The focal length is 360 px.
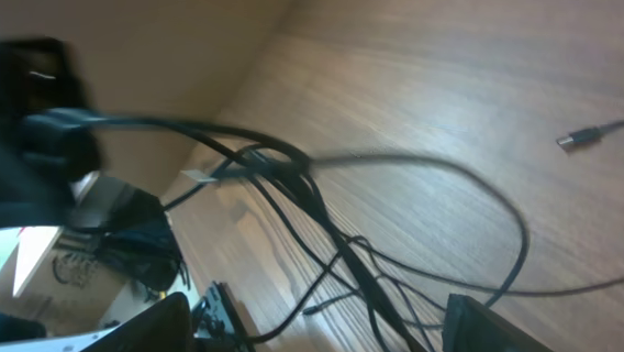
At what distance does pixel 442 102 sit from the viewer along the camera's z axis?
0.470m

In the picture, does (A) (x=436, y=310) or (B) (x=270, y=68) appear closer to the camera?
(A) (x=436, y=310)

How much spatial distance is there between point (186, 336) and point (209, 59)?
2.688 feet

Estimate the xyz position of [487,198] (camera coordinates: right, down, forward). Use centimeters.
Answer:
(19.1, 2.5, 38.1)

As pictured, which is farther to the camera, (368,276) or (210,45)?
(210,45)

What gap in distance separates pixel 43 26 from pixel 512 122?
0.793 meters

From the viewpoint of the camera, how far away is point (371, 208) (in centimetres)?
47.6

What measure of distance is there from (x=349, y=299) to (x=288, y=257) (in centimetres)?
13.2

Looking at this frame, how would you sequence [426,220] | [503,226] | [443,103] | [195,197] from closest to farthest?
[503,226]
[426,220]
[443,103]
[195,197]

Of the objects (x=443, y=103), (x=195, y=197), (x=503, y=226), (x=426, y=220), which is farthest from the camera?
(x=195, y=197)

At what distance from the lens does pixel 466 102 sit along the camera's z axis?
44.5 cm

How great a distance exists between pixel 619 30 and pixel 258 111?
0.596 m

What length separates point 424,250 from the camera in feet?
1.325

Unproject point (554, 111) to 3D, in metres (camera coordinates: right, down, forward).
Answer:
(0.259, -0.069, 0.371)

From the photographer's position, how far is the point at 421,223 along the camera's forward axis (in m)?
0.419

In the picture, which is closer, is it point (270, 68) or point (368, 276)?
point (368, 276)

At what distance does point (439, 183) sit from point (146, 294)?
237.3 centimetres

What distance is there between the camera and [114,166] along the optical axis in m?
0.830

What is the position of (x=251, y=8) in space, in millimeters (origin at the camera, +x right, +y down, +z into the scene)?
(-139, -384, 823)

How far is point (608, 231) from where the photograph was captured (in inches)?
11.83

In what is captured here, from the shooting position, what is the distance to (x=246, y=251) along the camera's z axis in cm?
61.0

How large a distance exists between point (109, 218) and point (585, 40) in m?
2.306

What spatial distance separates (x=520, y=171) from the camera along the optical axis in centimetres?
37.0
